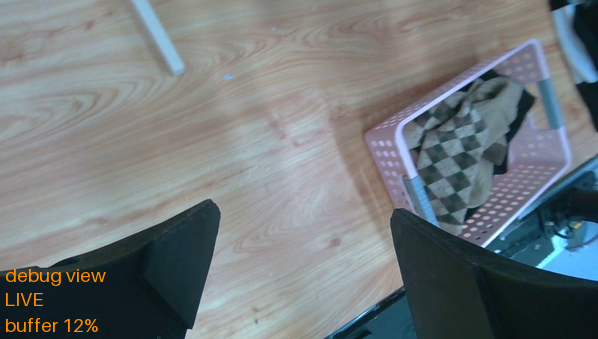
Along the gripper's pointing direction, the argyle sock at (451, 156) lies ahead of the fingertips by 8.1 inches.
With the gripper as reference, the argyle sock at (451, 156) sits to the right.
